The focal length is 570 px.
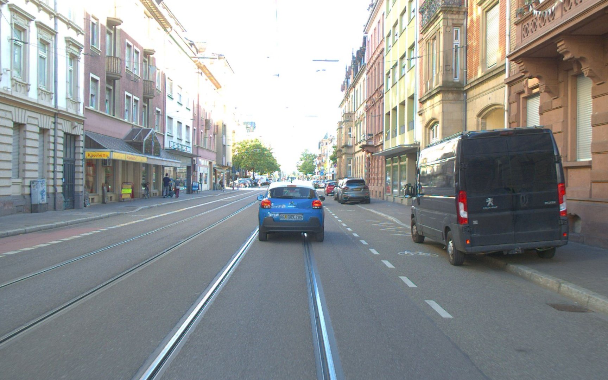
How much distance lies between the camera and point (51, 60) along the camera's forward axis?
25419 millimetres

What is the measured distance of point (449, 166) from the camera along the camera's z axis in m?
11.6

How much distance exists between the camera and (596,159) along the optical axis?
12966mm

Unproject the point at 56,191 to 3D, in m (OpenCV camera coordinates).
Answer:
(-11.26, 0.05, 25.94)

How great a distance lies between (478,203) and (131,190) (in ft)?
94.2

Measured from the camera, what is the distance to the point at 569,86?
1439 cm

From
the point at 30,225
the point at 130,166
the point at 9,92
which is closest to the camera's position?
the point at 30,225

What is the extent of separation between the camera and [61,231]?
709 inches

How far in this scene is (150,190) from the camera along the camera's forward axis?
143 feet

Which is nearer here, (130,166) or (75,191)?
(75,191)

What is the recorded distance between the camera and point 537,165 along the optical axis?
10477 millimetres

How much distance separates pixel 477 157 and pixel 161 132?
38815 millimetres

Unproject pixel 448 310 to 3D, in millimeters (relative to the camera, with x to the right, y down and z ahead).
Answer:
(1761, 1401, 6943)

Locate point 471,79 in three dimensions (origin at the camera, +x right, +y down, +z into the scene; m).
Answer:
(6.74, -4.24, 22.69)

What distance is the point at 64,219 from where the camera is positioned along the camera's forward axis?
21431 mm

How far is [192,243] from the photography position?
1375 cm

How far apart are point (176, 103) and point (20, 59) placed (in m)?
28.8

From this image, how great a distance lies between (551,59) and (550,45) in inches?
55.4

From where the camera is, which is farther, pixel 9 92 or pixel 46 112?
pixel 46 112

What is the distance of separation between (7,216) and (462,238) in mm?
17962

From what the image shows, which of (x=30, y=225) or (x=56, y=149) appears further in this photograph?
(x=56, y=149)

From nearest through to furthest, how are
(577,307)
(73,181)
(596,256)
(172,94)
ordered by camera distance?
(577,307), (596,256), (73,181), (172,94)

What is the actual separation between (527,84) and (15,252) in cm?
1445
